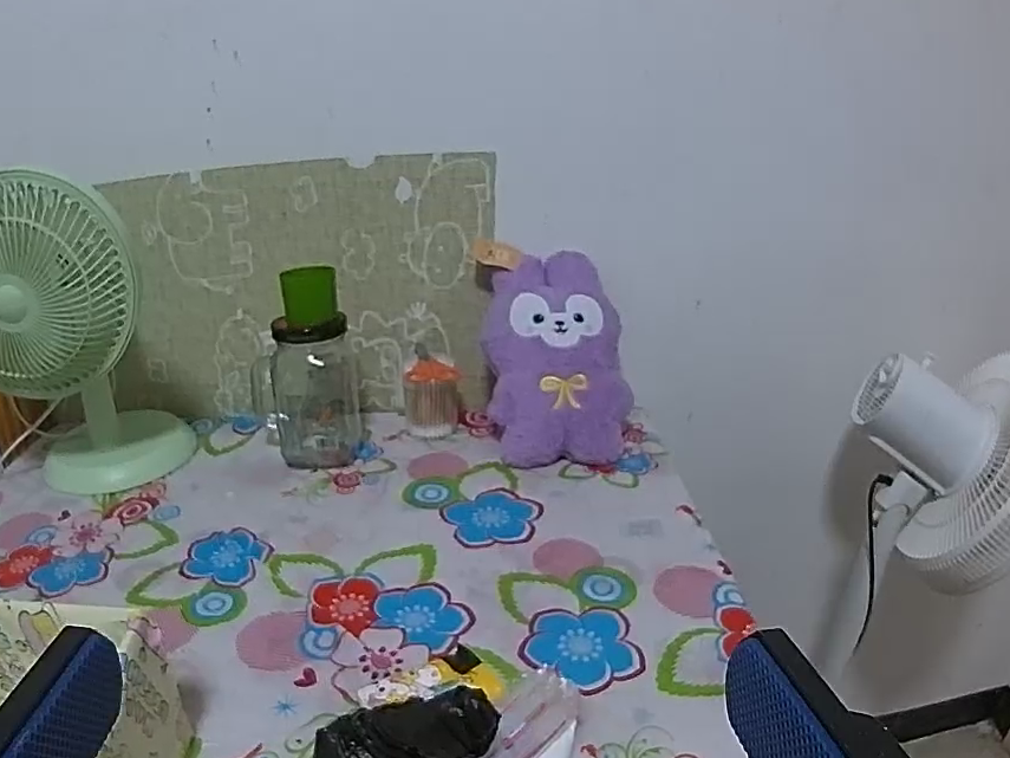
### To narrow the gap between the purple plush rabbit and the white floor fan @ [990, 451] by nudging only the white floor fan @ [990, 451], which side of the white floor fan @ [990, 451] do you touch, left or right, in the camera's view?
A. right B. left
A

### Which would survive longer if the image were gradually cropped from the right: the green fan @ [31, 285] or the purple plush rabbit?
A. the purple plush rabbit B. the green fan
B

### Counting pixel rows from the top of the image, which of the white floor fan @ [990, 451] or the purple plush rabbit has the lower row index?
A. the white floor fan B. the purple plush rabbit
B

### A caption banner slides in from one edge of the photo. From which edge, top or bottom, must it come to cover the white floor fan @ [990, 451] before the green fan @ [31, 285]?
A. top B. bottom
B

